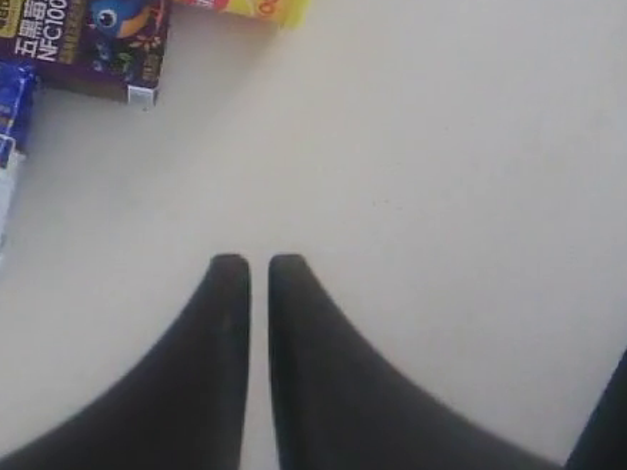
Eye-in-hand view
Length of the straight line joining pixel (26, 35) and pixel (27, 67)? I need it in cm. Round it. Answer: It's about 2 cm.
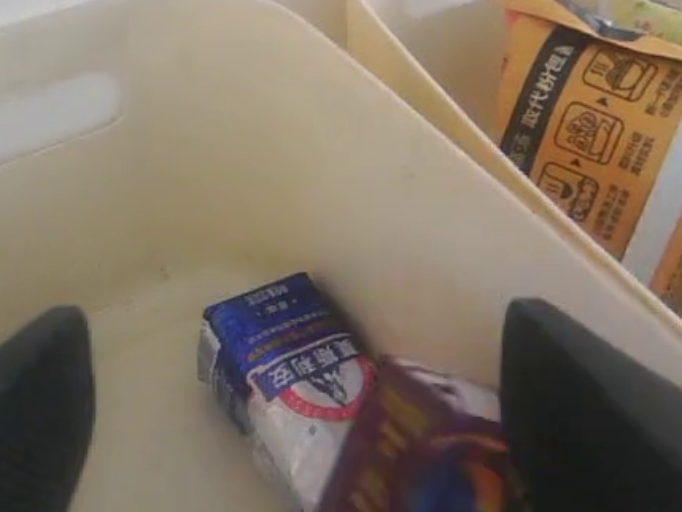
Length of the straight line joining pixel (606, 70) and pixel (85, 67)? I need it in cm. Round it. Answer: It's about 17 cm.
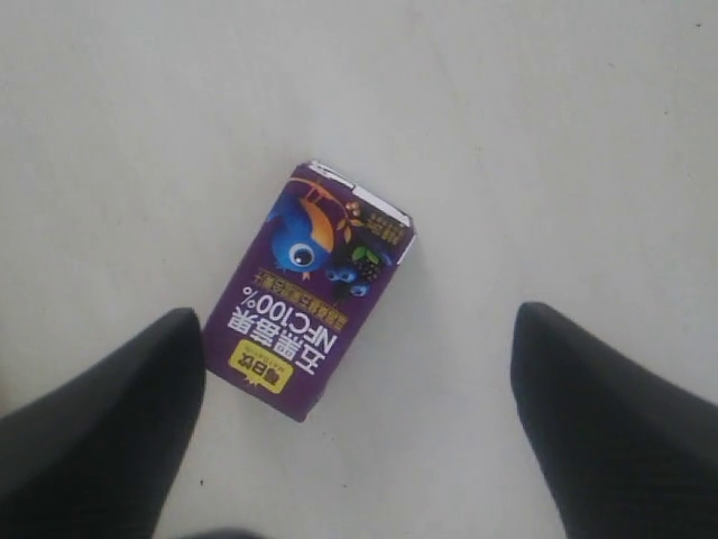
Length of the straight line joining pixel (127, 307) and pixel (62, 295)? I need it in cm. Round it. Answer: It's about 3 cm.
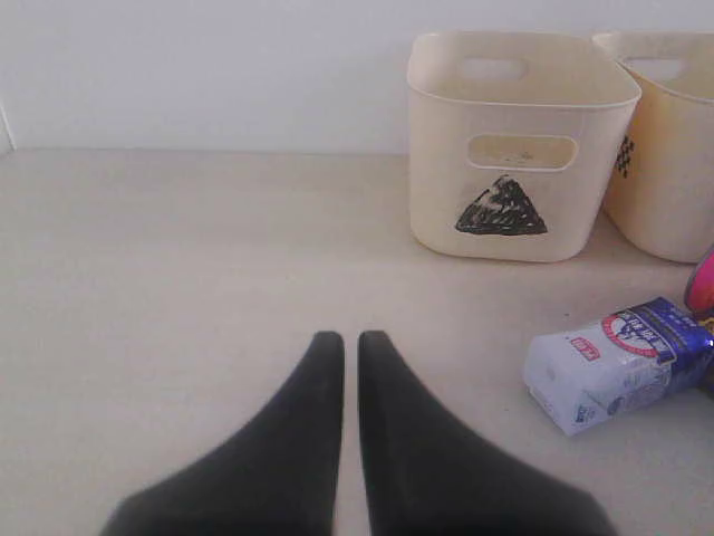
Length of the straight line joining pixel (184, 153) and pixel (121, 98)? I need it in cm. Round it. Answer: It's about 9 cm.
